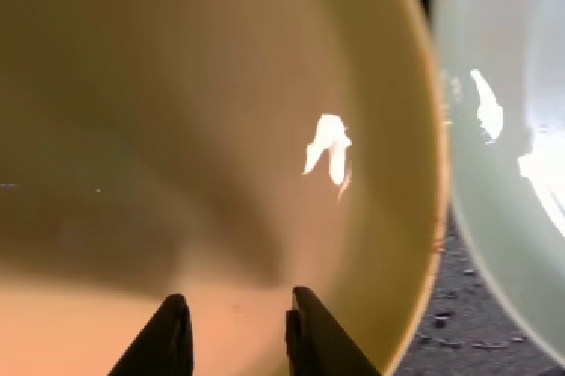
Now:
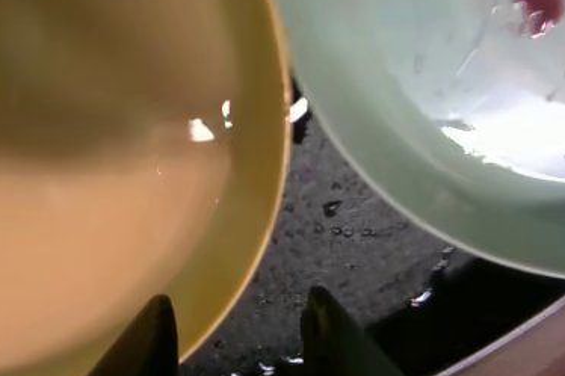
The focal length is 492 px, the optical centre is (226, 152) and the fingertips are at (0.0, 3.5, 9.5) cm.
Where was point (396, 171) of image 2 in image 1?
[557, 307]
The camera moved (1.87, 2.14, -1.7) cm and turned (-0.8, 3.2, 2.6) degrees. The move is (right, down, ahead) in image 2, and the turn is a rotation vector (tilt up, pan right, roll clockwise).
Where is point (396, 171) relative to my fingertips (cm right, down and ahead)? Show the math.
Match in image 1: (557, 307)
Lens distortion: small
Without the rotation = (557, 307) rotated by (0.8, -3.2, -2.6) degrees = (523, 280)
Parallax in x = 523 - 396 = 127 px
Pixels from centre = 523 - 226 = 297 px
Depth = (focal length * move right - pixels from centre * move ahead) / parallax = (492 * 1.87 - 297 * (-1.7)) / 127 = (920.04 - (-504.9)) / 127 = 1424.94 / 127 = 11.2 cm
Right of the camera = (x - centre x) * depth / focal length = (396 - 226) * 11.2 / 492 = 3.9 cm
Down from the camera = (y - centre y) * depth / focal length = (171 - 152) * 11.2 / 492 = 0.4 cm
Offset = (right, down, depth) - fingertips = (3.9, 0.4, 11.2) - (0.0, 3.5, 9.5) = (3.9, -3.1, 1.7) cm
If I closed now, would that point be between the fingertips? no
